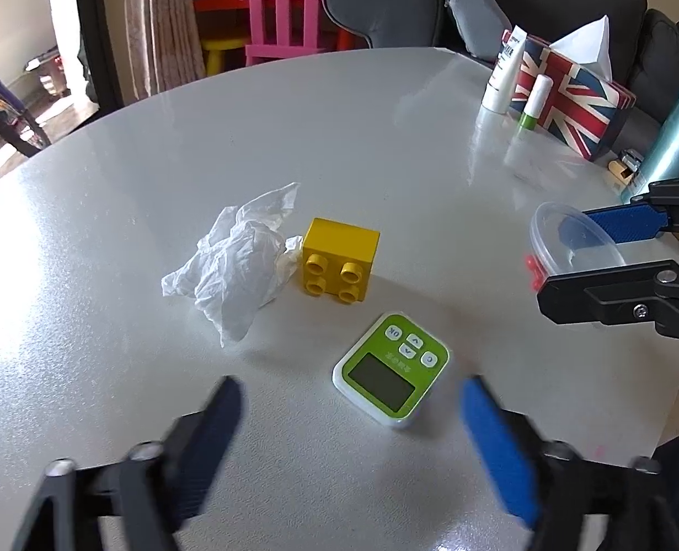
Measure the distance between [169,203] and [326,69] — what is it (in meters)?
0.27

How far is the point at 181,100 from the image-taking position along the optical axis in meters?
0.30

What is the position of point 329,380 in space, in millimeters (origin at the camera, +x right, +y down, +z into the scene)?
(-5, 46, 143)

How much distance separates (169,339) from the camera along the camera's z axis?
0.488 feet

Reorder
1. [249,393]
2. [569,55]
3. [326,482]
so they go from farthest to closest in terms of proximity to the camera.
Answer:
1. [569,55]
2. [249,393]
3. [326,482]

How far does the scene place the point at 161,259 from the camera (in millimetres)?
177

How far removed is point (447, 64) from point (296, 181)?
0.38m

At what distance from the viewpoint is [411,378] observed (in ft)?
0.45

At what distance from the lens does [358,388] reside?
134 millimetres

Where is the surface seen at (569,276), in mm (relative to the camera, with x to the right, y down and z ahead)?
(77, -1, 96)

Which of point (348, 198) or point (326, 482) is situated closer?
point (326, 482)

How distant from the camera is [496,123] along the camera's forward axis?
0.31 metres

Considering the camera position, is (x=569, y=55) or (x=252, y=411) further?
(x=569, y=55)

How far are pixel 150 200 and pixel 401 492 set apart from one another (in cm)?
22.9

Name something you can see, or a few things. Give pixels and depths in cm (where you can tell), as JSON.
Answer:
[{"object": "Union Jack tissue box", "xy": [570, 93], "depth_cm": 27.4}, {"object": "round white table", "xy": [183, 143], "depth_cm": 24.9}, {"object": "pink chair", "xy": [283, 5]}, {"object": "yellow toy brick", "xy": [341, 260], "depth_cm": 14.6}, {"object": "crumpled white tissue", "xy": [233, 264], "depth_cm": 13.6}, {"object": "glue stick", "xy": [535, 102], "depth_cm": 28.9}]

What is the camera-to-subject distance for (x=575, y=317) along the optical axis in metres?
0.10

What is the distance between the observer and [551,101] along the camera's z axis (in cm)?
29.9

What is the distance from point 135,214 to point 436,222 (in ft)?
0.65
